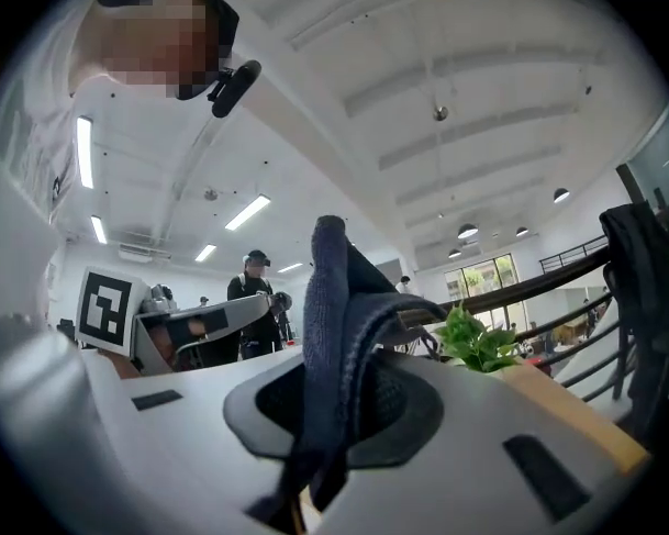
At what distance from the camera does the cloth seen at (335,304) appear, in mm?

82 mm

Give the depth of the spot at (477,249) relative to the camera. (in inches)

209.8 in

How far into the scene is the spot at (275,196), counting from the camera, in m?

3.456 m

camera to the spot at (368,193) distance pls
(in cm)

174.8 cm

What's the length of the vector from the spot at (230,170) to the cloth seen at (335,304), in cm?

356.7 cm

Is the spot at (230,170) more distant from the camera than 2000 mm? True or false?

True

